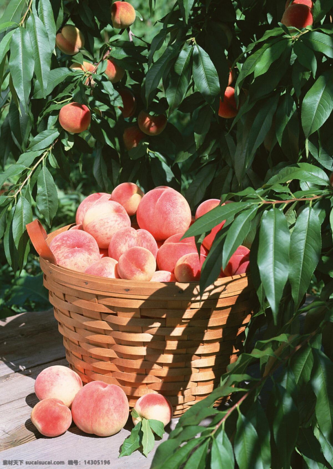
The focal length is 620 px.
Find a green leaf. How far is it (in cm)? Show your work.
Position in the image: (274, 256)
Opposite edges: (274, 208), (275, 322)
Span in the image = sqrt((275 - 274)**2 + (322 - 208)**2) = 114 px
True span ~ 12.5 cm
Distance from the camera = focal length * true span / span in the image = 620 * 12.5 / 114 = 68.0 cm
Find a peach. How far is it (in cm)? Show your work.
Position in the image: (100, 408)
Opposite edges: (72, 408), (128, 409)
Span in the image = sqrt((128 - 72)**2 + (409 - 408)**2) = 56 px
True span ~ 8.2 cm
Distance from the camera = focal length * true span / span in the image = 620 * 8.2 / 56 = 90.8 cm
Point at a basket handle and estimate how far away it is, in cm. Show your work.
Position in the image: (40, 241)
Opposite edges: (31, 221), (54, 265)
Span in the image = sqrt((54 - 31)**2 + (265 - 221)**2) = 50 px
True span ~ 7.5 cm
Distance from the camera = focal length * true span / span in the image = 620 * 7.5 / 50 = 93.0 cm
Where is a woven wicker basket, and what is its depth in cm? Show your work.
Position in the image: (148, 331)
Opposite edges: (54, 310), (240, 350)
Span in the image = sqrt((240 - 54)**2 + (350 - 310)**2) = 190 px
True span ~ 27.8 cm
Distance from the camera = focal length * true span / span in the image = 620 * 27.8 / 190 = 90.7 cm
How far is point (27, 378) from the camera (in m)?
1.054
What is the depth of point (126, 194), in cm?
117.1
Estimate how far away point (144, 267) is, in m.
0.935
